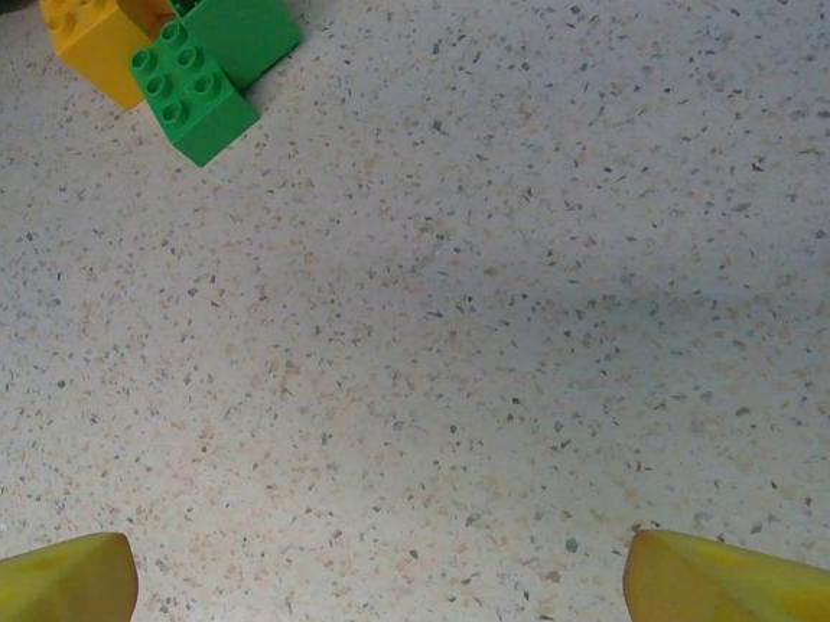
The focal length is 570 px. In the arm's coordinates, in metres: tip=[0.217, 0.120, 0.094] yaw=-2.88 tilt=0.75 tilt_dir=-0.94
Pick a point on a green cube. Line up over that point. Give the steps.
Green cube: at (195, 94)
Spot straight below the gripper: (467, 526)
Error right in the picture ≈ -0.088 m
Error up in the picture ≈ 0.154 m
Picture right, in the arm's axes = (cos(yaw), sin(yaw)) = (cos(-2.88), sin(-2.88)) = (-0.966, -0.259)
Picture up, in the arm's axes = (-sin(yaw), cos(yaw)) = (0.259, -0.966)
Move = error right · picture right + error up · picture up = -0.088 · (-0.966, -0.259) + 0.154 · (0.259, -0.966) = (0.125, -0.126) m
Target = tip + move = (0.217, 0.120) + (0.125, -0.126) = (0.342, -0.006) m
Length of the move = √(0.125² + (-0.126)²) = 0.177 m
Lined up before moving (within 0.02 m)? 0.177 ≥ 0.02, so no
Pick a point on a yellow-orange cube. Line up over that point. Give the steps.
Yellow-orange cube: at (101, 41)
Spot straight below the gripper: (467, 526)
Error right in the picture ≈ -0.127 m
Error up in the picture ≈ 0.181 m
Picture right, in the arm's axes = (cos(yaw), sin(yaw)) = (cos(-2.88), sin(-2.88)) = (-0.966, -0.259)
Picture up, in the arm's axes = (-sin(yaw), cos(yaw)) = (0.259, -0.966)
Move = error right · picture right + error up · picture up = -0.127 · (-0.966, -0.259) + 0.181 · (0.259, -0.966) = (0.170, -0.142) m
Target = tip + move = (0.217, 0.120) + (0.170, -0.142) = (0.387, -0.022) m
Length of the move = √(0.170² + (-0.142)²) = 0.222 m
Lined up before moving (within 0.02 m)? 0.222 ≥ 0.02, so no
